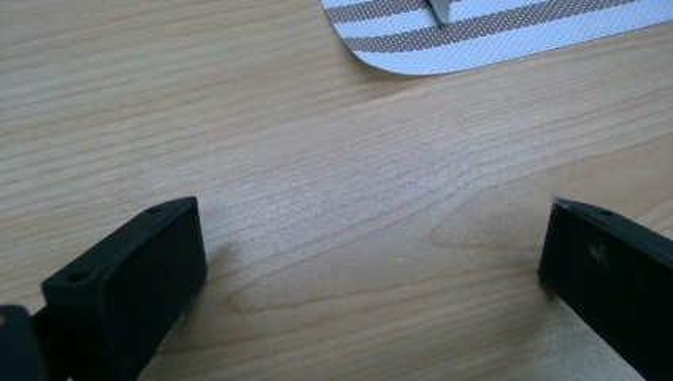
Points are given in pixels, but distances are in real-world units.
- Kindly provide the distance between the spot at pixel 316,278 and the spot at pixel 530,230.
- About 6.4 cm.
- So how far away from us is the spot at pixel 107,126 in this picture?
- About 11.8 cm.
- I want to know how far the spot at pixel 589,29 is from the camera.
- About 13.8 cm.
